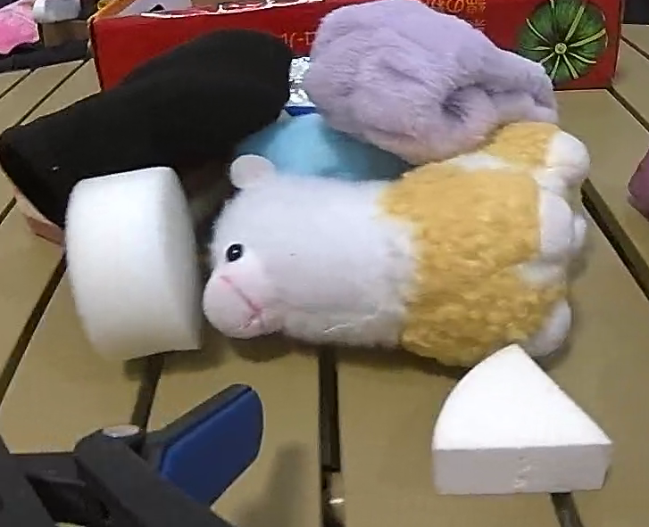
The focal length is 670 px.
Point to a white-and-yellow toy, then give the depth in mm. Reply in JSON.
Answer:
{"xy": [404, 255], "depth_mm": 177}

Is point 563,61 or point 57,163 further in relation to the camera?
point 563,61

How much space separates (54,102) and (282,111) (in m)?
0.308

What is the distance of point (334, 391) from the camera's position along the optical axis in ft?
0.678

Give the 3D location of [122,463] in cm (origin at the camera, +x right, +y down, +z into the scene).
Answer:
(-2.9, 2.7, 8.7)

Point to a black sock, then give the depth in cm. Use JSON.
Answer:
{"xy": [154, 117], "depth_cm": 21.2}

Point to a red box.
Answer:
(252, 22)

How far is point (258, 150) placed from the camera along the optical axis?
0.238 meters

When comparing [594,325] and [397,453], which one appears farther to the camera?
[594,325]

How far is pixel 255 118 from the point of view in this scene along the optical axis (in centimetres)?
23.4

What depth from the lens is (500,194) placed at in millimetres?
175

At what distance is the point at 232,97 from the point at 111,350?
0.093 m

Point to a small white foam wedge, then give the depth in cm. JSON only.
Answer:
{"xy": [520, 429], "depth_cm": 15.1}

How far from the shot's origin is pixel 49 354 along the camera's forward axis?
0.230 meters

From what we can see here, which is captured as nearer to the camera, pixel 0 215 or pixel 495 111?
pixel 495 111

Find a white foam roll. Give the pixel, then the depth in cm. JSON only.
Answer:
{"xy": [132, 277], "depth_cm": 19.0}

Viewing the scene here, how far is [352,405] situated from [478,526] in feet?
0.182

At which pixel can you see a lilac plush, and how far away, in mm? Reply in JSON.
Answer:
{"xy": [422, 77], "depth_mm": 188}

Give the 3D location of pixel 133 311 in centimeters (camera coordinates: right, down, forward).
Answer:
(-5.7, 1.4, 19.3)

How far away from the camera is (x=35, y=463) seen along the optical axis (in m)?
0.091

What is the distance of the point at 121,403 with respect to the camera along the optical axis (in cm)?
20.7

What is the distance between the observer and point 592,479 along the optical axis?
0.153 meters

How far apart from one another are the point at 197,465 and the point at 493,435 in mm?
73
